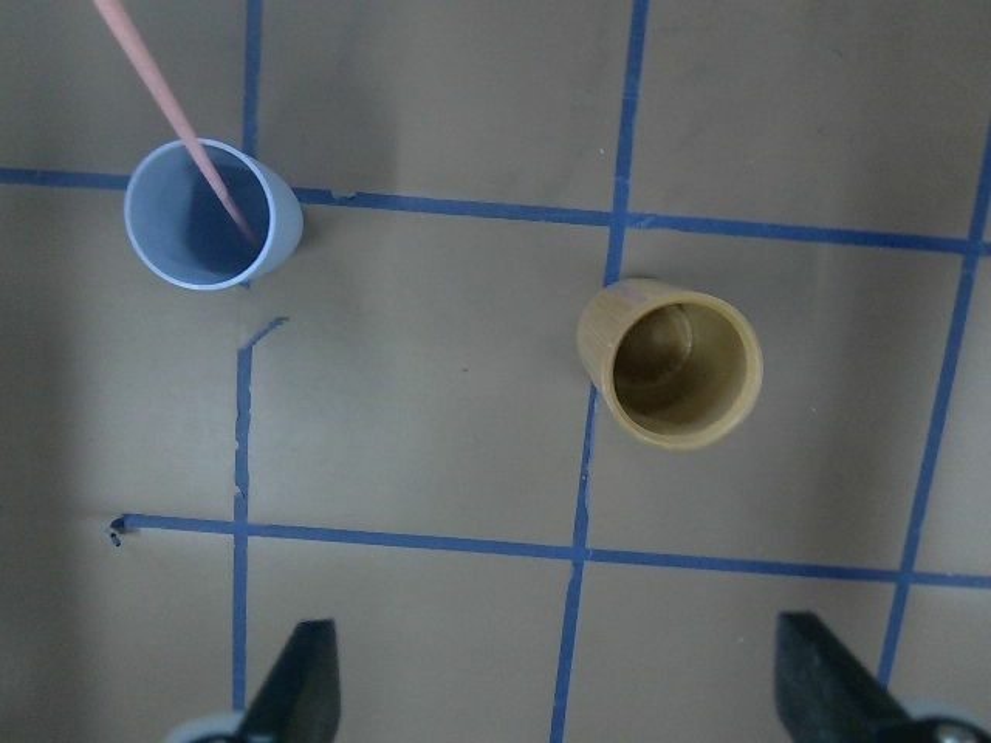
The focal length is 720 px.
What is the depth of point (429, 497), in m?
0.510
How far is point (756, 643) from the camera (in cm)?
52.8
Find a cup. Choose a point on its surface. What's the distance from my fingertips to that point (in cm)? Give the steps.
Where the fingertips would meet: at (551, 630), depth ≈ 16.0 cm
Cup: at (669, 355), depth ≈ 47.9 cm
Forward = object depth - fingertip depth = 47.9 - 16.0 = 31.9 cm
Right of the fingertips ≈ 10.2 cm
Down from the fingertips ≈ -6.9 cm
Straight-line distance = √(forward² + right² + down²) = √(31.9² + 10.2² + (-6.9)²) = 34.2 cm
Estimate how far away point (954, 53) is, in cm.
44.7
